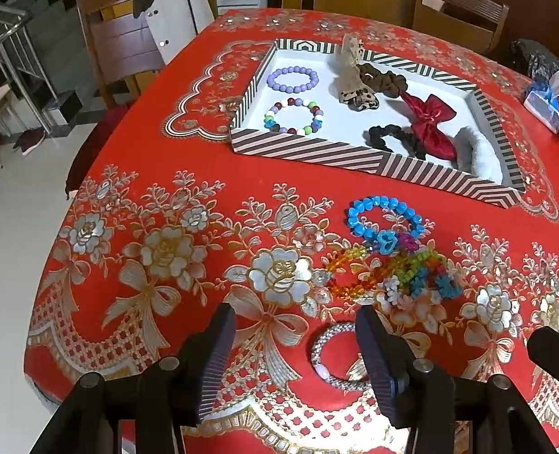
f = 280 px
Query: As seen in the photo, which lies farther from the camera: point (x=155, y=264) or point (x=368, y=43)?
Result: point (x=368, y=43)
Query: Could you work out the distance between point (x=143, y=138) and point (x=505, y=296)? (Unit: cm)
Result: 44
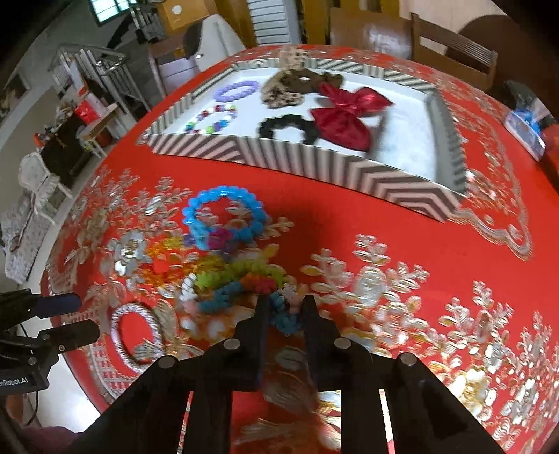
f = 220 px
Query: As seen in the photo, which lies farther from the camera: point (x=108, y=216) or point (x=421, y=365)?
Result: point (x=108, y=216)
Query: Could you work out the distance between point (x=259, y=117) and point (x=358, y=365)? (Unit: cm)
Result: 25
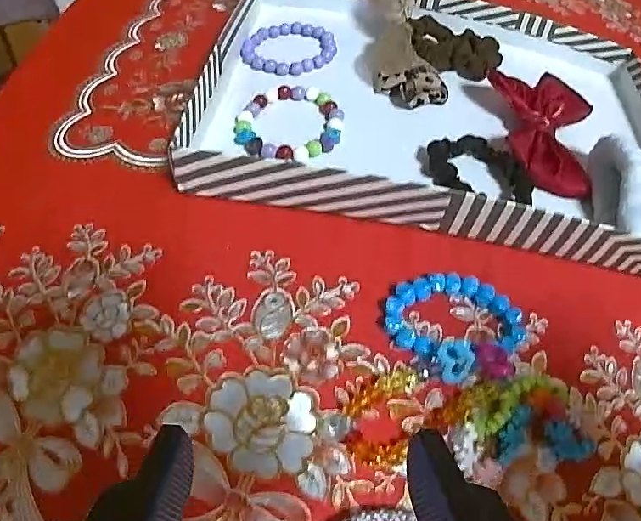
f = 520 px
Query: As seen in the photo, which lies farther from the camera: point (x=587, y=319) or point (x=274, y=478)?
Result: point (x=587, y=319)
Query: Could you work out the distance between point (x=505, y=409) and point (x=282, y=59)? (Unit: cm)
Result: 28
